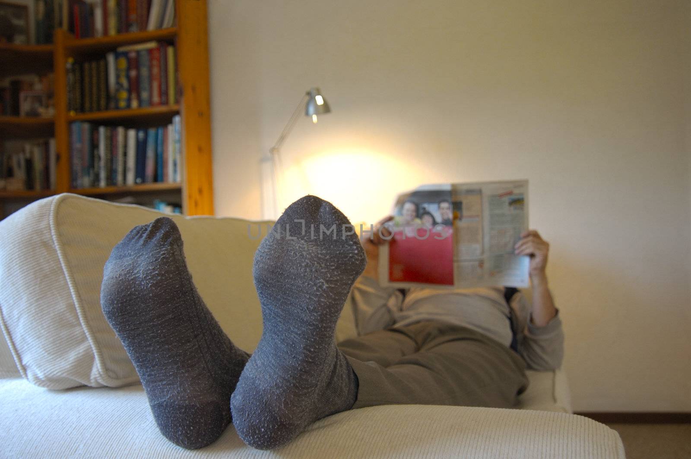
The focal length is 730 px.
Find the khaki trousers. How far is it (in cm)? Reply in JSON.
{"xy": [435, 366], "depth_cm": 167.0}
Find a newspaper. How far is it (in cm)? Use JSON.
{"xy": [458, 237], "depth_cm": 225.8}
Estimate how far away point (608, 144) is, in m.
2.89
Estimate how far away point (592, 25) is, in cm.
290.1
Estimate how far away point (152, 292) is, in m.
1.27
